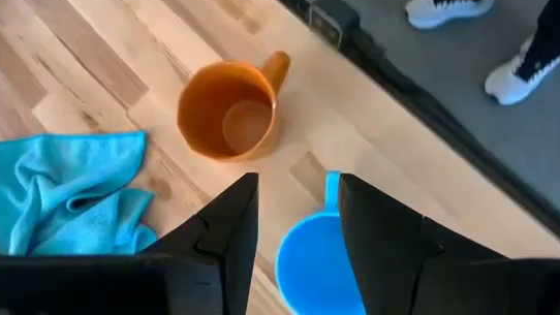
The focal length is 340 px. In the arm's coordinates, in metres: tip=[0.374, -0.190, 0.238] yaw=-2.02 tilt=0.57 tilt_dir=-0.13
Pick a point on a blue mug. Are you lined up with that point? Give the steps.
Blue mug: at (315, 259)
Spot straight below the gripper: (331, 194)
Gap right in the image ≈ -0.012 m
Gap up in the image ≈ -0.053 m
Image right, in the arm's axes = (cos(yaw), sin(yaw)) = (cos(-2.02), sin(-2.02)) = (-0.434, -0.901)
Image up, in the arm's axes = (-sin(yaw), cos(yaw)) = (0.901, -0.434)
Move = gap right · image right + gap up · image up = -0.012 · (-0.434, -0.901) + (-0.053) · (0.901, -0.434) = (-0.043, 0.034) m
Target = tip + move = (0.374, -0.190) + (-0.043, 0.034) = (0.331, -0.156) m
Length of the move = √((-0.043)² + 0.034²) = 0.055 m
Lined up (within 0.02 m)? 0.055 ≥ 0.02, so no
